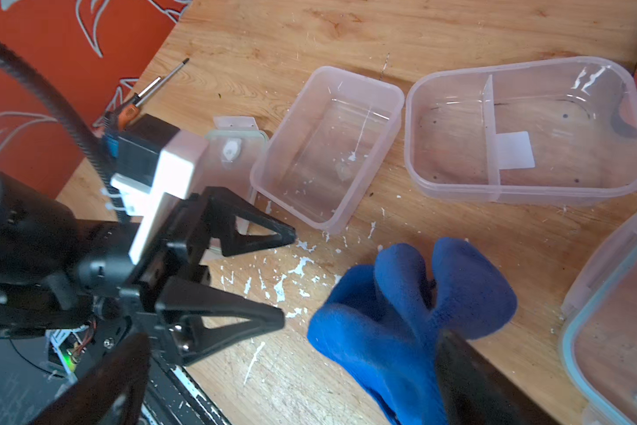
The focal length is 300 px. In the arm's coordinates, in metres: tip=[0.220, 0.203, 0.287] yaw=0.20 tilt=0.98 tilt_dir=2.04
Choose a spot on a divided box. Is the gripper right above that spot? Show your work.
Divided box: pixel (529, 130)
Going straight down, the gripper lands at: (384, 339)
Error right in the image ≈ 0.192 m
Error up in the image ≈ 0.209 m
Image right, in the arm's axes = (cos(yaw), sin(yaw)) = (cos(0.20), sin(0.20)) = (0.980, 0.199)
Image up, in the arm's axes = (-sin(yaw), cos(yaw)) = (-0.199, 0.980)
Move = error right × image right + error up × image up = 0.192 × (0.980, 0.199) + 0.209 × (-0.199, 0.980) = (0.147, 0.243) m
New position = tip + move = (0.220, 0.203) + (0.147, 0.243) = (0.367, 0.446) m
Distance to move = √(0.147² + 0.243²) = 0.284 m
Lined up (within 0.02 m)? 0.284 ≥ 0.02, so no
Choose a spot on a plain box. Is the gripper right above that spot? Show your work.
Plain box: pixel (329, 148)
Going straight down, the gripper lands at: (384, 339)
Error right in the image ≈ -0.051 m
Error up in the image ≈ 0.237 m
Image right, in the arm's axes = (cos(yaw), sin(yaw)) = (cos(0.20), sin(0.20)) = (0.980, 0.199)
Image up, in the arm's axes = (-sin(yaw), cos(yaw)) = (-0.199, 0.980)
Move = error right × image right + error up × image up = -0.051 × (0.980, 0.199) + 0.237 × (-0.199, 0.980) = (-0.097, 0.222) m
New position = tip + move = (0.220, 0.203) + (-0.097, 0.222) = (0.123, 0.425) m
Distance to move = √((-0.097)² + 0.222²) = 0.242 m
Lined up (within 0.02 m)? 0.242 ≥ 0.02, so no
